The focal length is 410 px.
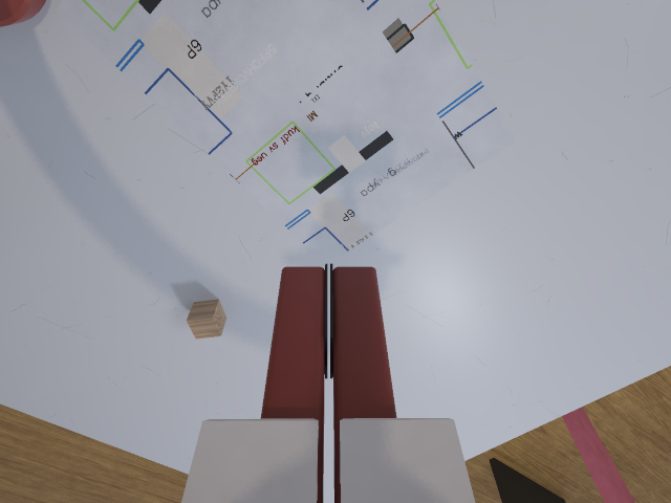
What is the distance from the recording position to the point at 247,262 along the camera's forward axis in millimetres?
422

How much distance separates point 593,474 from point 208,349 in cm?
111.4

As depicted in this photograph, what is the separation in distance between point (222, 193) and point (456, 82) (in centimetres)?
22.0

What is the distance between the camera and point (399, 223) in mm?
395

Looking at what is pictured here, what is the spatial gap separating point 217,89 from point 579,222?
0.35 m

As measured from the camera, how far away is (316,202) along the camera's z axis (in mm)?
381

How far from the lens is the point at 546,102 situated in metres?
0.33

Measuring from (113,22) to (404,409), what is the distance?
54.2 cm

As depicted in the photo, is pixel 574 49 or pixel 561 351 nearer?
pixel 574 49

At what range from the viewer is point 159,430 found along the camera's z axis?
0.60m

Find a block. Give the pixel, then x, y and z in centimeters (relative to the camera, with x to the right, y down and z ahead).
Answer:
(207, 319), at (-13.5, 7.1, 42.9)

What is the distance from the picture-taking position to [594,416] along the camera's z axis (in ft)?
7.07

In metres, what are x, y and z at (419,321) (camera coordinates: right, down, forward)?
(0.098, 0.081, 0.473)

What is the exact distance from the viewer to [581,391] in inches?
21.78

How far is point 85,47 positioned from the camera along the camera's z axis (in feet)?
1.00

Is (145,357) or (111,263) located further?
(145,357)

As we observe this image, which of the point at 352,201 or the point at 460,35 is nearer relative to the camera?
the point at 460,35

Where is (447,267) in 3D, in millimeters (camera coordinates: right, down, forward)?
(116, 17, 427)
